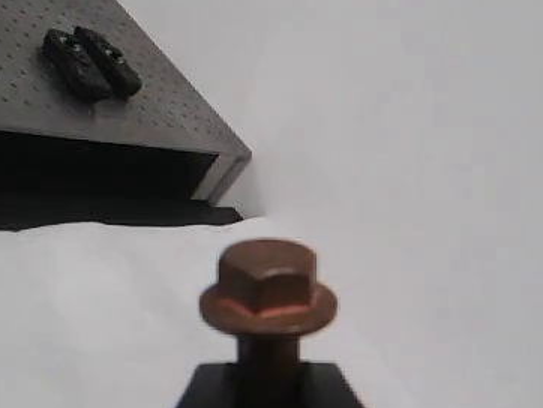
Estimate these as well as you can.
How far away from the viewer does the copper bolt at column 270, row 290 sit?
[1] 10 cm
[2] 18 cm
[1]
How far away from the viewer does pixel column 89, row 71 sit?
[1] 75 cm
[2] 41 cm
[1]
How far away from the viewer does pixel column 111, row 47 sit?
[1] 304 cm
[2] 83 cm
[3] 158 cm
[2]
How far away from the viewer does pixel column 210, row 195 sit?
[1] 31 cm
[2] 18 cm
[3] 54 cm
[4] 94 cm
[4]
